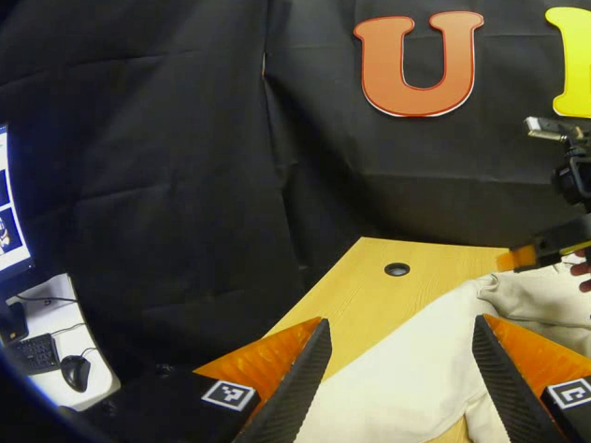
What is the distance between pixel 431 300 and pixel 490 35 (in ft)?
1.972

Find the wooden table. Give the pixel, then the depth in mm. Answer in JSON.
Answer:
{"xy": [363, 294], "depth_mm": 496}

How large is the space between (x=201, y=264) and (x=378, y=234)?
0.480m

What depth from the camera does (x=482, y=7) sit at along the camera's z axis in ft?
1.231

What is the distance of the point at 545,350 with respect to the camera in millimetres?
76

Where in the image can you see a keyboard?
[34,352]

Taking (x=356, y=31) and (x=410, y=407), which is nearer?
(x=410, y=407)

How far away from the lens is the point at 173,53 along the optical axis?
0.576m

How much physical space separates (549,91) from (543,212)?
29.4cm

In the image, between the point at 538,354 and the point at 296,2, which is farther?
the point at 296,2

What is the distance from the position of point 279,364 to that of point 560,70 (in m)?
0.654

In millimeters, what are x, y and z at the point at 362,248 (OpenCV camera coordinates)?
(150, 70, 669)

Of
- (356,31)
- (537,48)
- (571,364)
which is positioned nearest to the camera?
(571,364)

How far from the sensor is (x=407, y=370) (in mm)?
303

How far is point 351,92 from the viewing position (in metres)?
0.624

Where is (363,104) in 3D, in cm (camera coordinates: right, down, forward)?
(13.9, -30.2, 61.9)

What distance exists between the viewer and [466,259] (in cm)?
53.3

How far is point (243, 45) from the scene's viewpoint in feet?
2.129

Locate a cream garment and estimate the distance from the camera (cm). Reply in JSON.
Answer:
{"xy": [410, 378], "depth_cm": 29.0}

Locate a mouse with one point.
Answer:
(76, 367)

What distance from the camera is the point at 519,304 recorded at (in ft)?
1.090
